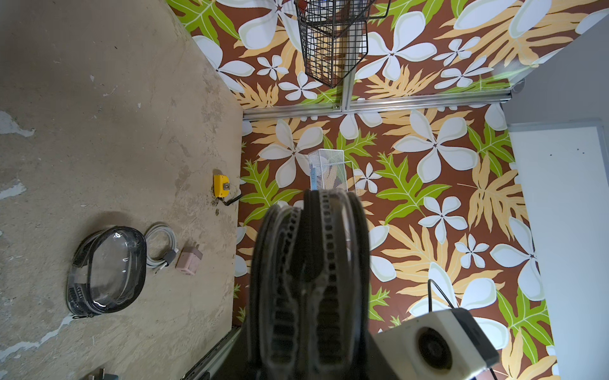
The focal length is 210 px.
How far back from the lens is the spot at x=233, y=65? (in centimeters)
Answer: It's about 61.9 cm away.
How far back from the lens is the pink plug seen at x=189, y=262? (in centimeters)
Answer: It's about 43.6 cm away.
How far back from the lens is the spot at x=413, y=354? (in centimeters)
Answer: It's about 13.6 cm away.
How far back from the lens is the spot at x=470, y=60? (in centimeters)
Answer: It's about 60.4 cm away.
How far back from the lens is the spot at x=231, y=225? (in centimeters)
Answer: It's about 67.7 cm away.
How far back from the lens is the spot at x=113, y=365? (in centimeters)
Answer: It's about 30.5 cm away.
